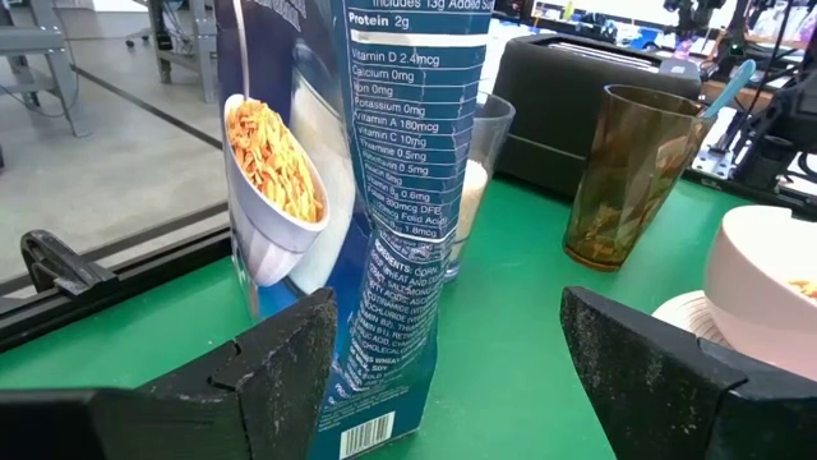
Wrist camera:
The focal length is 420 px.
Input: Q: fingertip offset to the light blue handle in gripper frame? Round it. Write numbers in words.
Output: Right by nine inches, up by one inch, forward by ten inches
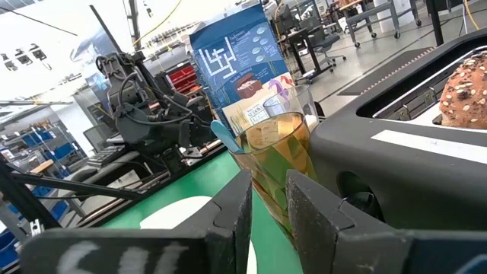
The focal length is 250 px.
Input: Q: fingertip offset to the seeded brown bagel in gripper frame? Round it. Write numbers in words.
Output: Right by five inches, up by one inch, forward by two inches
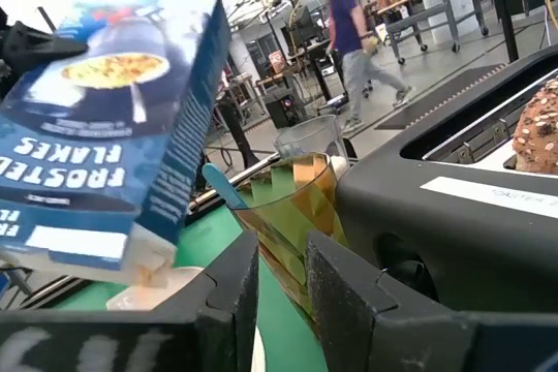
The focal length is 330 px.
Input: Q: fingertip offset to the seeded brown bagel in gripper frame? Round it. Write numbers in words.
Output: Right by five inches, up by one inch, forward by two inches
